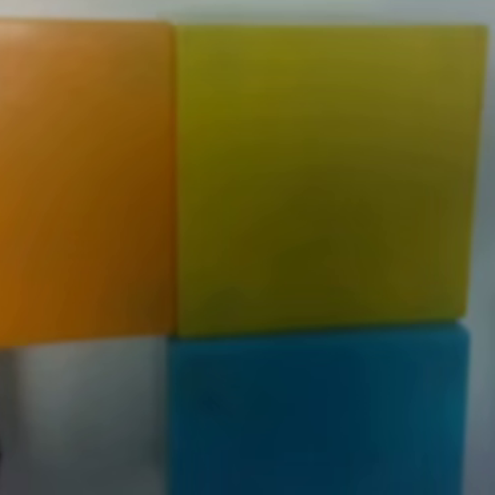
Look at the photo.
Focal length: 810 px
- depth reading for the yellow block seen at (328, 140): 4.1 inches.
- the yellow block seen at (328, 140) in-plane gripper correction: Right: 0.3 inches, then up: 1.5 inches.
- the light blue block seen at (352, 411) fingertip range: 0.7 inches.
